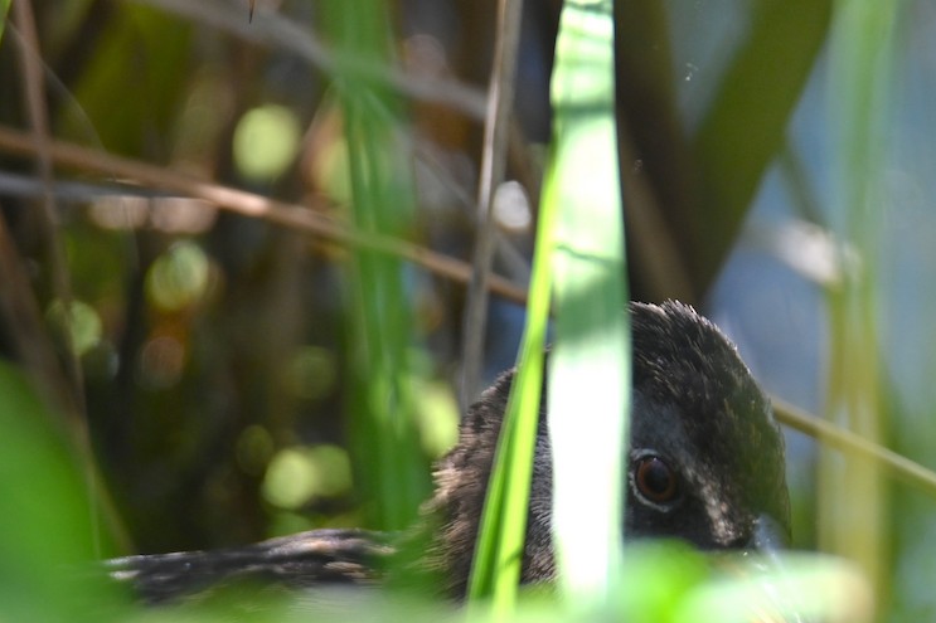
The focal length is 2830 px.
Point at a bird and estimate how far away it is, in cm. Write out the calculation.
Location: (665, 483)
Opposite edges: (145, 598), (769, 417)
Size in the image = √((769 − 145)² + (598 − 417)²) = 650 px
Actual size ≈ 9.0 cm
Distance = focal length × actual size / size in the image = 2830 × 9.0 / 650 = 39.2 cm
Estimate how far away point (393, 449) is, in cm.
32.0
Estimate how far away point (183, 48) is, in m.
0.457
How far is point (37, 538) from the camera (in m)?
0.163
